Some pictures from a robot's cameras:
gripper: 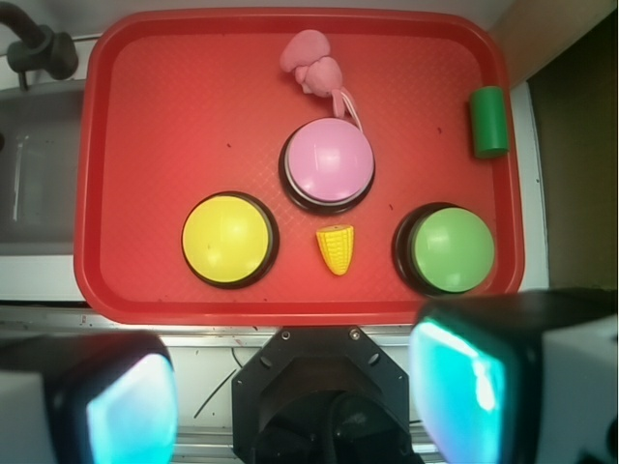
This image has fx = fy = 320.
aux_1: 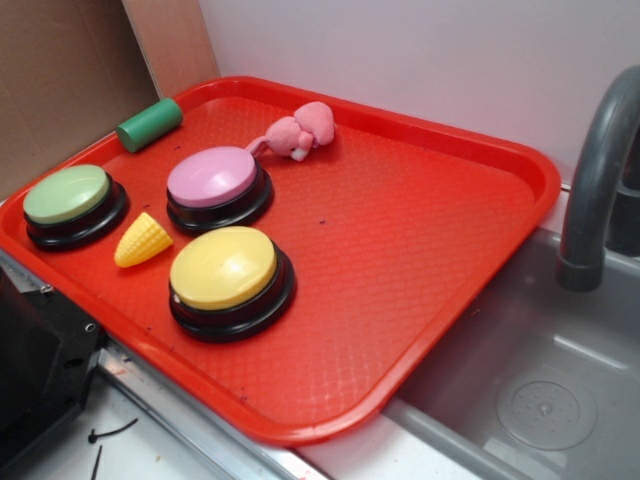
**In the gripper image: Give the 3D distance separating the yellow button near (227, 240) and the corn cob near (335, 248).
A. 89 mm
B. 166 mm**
A. 89 mm

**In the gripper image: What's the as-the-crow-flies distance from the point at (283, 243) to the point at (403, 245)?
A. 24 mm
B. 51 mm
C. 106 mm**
C. 106 mm

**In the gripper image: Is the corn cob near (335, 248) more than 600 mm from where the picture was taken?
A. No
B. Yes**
A. No

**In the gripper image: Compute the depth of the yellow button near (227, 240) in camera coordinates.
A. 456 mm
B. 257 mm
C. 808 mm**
B. 257 mm

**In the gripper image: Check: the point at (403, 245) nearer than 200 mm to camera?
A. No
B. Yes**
A. No

